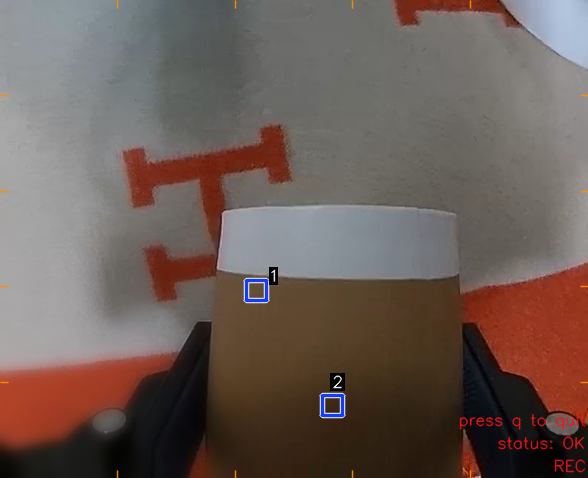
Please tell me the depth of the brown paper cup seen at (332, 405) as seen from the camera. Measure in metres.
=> 0.080
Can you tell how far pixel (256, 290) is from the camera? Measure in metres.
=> 0.087
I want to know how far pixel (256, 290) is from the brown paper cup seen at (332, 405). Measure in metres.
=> 0.026
